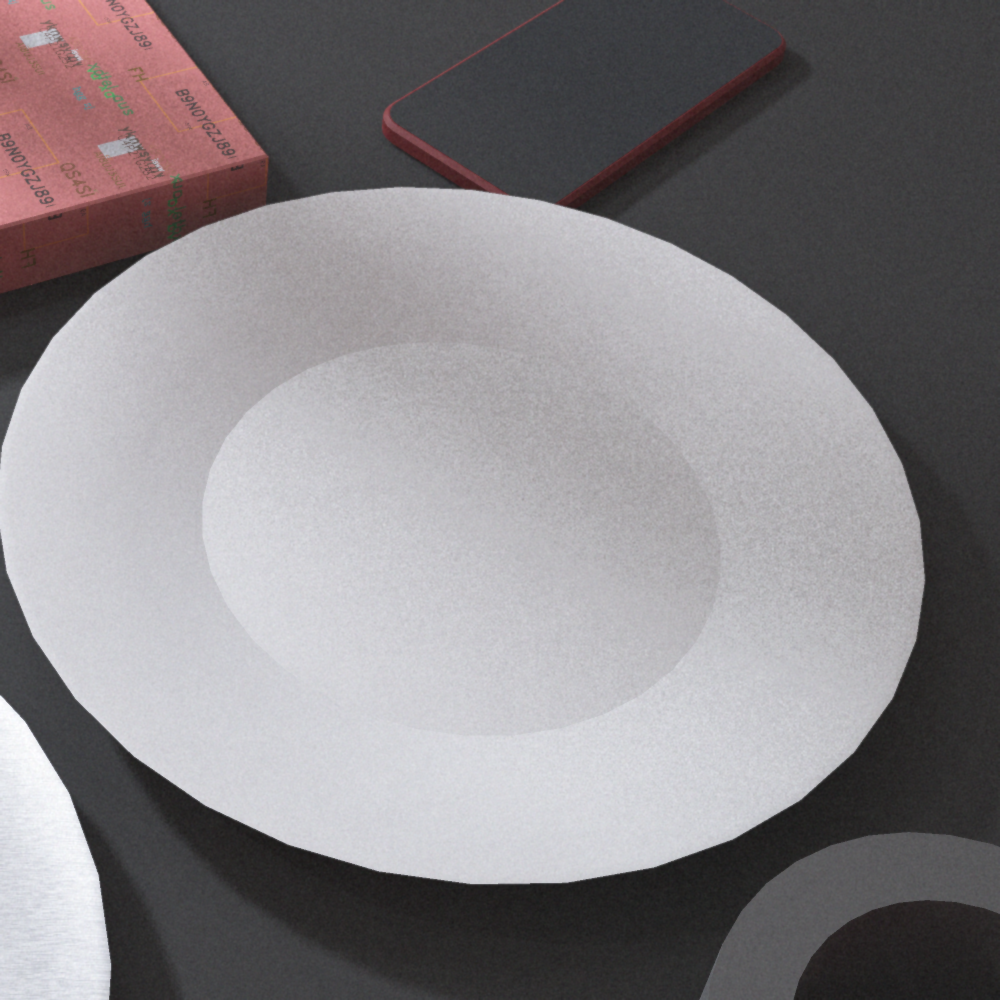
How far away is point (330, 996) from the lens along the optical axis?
47.2 cm

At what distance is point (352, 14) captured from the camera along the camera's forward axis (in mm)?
731

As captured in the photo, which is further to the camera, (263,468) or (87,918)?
(263,468)

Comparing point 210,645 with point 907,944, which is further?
point 210,645

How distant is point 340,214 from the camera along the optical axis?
62.9cm

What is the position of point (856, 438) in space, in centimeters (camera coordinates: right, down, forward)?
(10.3, -1.8, 59.3)

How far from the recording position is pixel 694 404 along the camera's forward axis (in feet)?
1.994

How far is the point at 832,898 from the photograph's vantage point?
0.450 meters

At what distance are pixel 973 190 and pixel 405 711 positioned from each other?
12.17 inches

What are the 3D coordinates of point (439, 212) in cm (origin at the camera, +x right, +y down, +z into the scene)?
(-1.9, -8.9, 63.6)

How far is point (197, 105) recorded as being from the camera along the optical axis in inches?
25.30

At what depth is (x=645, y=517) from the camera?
0.580m

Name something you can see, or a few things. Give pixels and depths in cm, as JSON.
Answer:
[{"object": "plate", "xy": [460, 535], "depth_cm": 56.6}]

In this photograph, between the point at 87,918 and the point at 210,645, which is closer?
the point at 87,918

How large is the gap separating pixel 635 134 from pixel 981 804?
0.269 metres

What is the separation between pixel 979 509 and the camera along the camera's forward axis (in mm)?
605

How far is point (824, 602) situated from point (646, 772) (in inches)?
3.09

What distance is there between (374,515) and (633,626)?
78 millimetres
